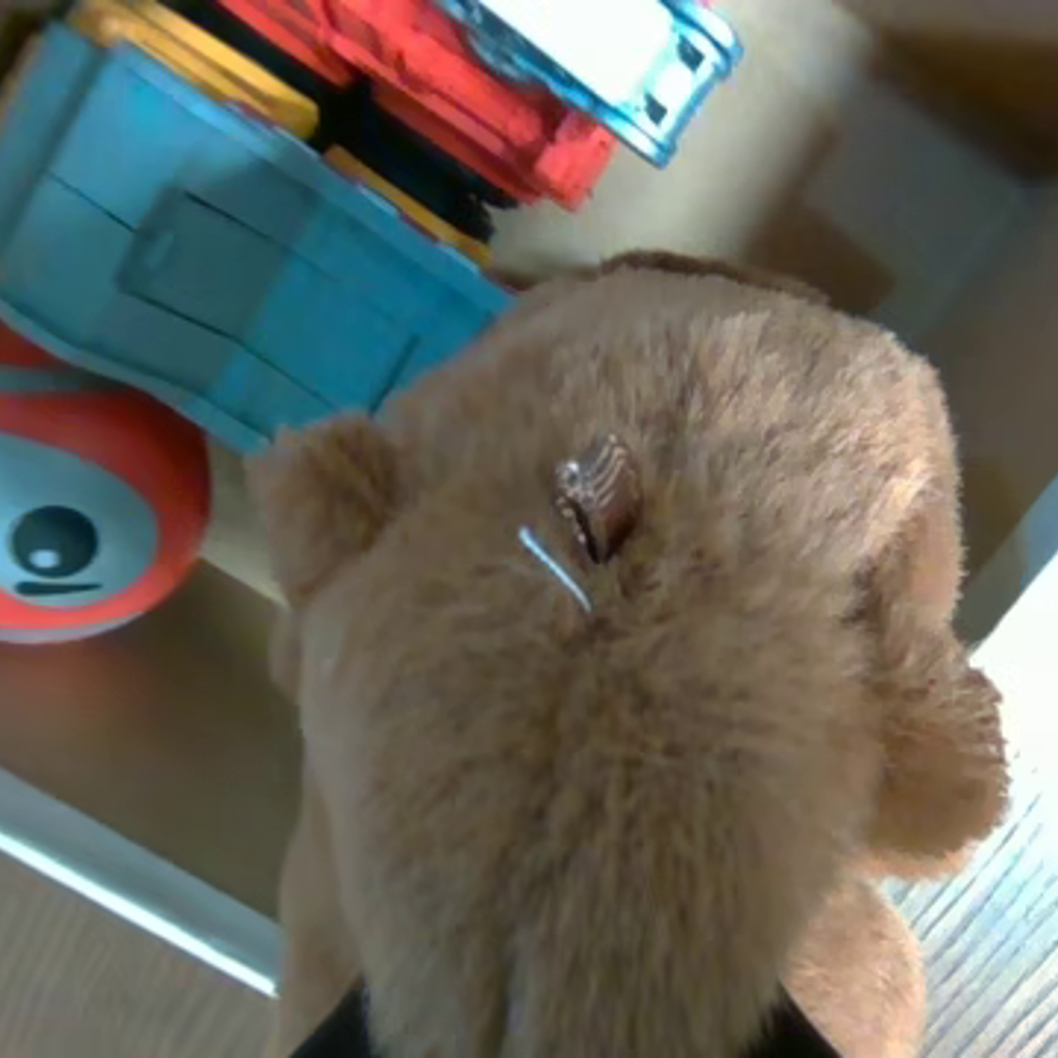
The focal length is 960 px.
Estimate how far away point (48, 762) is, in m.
0.160
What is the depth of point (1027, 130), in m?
0.188
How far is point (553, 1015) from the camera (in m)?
0.061
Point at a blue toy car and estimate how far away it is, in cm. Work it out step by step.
Position in the image: (207, 268)
Edges: (150, 391), (291, 140)
Apparent span = √((291 - 150)² + (391 - 140)²) = 288 px
True span ≈ 4.3 cm
Depth = focal length · true span / apparent span = 960 · 4.3 / 288 = 14.3 cm
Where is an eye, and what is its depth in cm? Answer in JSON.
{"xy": [57, 533], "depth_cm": 15.9}
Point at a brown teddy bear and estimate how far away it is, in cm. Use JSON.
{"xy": [650, 709], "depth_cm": 7.2}
